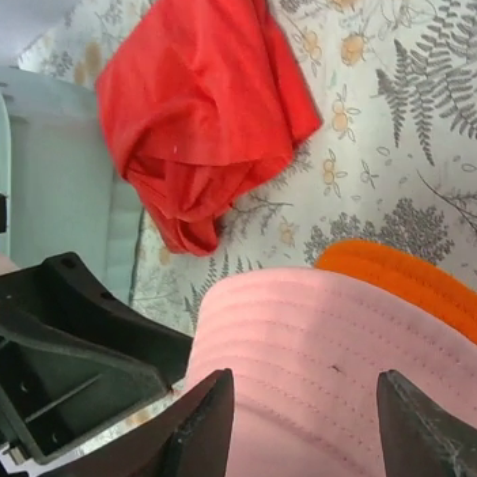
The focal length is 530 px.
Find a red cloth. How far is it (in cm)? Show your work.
Location: (208, 109)
Edges: (133, 184), (273, 22)
Size in the image = √((273 − 133)² + (184 − 22)²) = 214 px
Actual size ≈ 17.2 cm
Distance = focal length × actual size / size in the image = 530 × 17.2 / 214 = 42.6 cm
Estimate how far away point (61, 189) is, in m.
0.457
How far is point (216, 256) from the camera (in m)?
0.470
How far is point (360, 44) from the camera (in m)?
0.328
